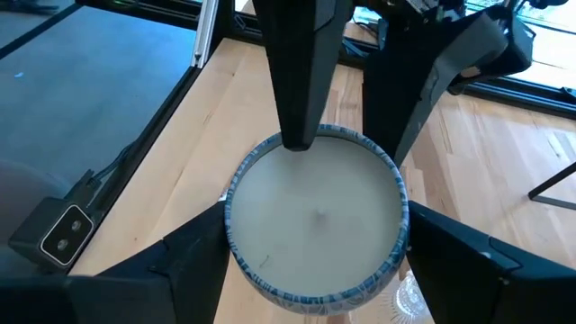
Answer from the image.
Question: Of the point at (318, 283) and the point at (141, 158), which lies nearer to the camera?
Answer: the point at (318, 283)

Question: Is the point at (250, 21) nearer to the camera than the point at (281, 28), or the other way round?
Answer: the point at (281, 28)

Question: Which one is deeper in the image, the point at (250, 209) or the point at (384, 64)?
Answer: the point at (384, 64)

Question: Estimate how far from the lens the point at (426, 230) is. I need it in millimetres.
Answer: 86 mm

